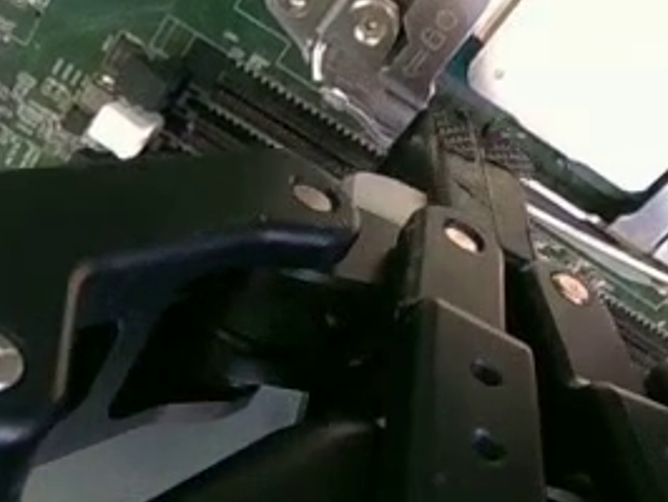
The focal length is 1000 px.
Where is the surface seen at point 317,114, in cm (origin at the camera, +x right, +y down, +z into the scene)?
(-0.3, -2.4, 17.3)

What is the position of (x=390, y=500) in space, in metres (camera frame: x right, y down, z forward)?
(0.004, 0.019, 0.075)

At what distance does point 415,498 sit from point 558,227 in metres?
0.112

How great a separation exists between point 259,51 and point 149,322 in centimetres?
8.3

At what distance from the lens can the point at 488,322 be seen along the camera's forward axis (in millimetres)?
105

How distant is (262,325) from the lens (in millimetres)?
108

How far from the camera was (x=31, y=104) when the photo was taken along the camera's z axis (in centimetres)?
18.0

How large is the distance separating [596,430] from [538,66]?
7.5cm

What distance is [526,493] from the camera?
79mm

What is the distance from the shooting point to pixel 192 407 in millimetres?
107

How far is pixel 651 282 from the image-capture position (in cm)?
18.2

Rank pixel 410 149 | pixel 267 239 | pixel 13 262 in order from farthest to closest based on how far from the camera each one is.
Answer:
pixel 410 149
pixel 267 239
pixel 13 262

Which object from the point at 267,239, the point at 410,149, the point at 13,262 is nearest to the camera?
the point at 13,262

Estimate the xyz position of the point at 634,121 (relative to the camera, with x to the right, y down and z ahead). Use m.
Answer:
(0.049, -0.021, 0.159)

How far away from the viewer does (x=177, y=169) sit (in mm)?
104

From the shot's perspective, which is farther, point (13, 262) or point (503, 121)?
point (503, 121)

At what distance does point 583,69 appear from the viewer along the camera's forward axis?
15.4 centimetres

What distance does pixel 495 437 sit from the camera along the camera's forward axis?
0.084m

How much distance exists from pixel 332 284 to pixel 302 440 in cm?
2.8

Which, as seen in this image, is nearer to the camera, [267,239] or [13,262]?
[13,262]

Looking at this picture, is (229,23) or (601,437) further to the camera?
(229,23)

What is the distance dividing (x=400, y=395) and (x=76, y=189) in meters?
0.035

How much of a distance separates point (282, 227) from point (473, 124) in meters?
0.067
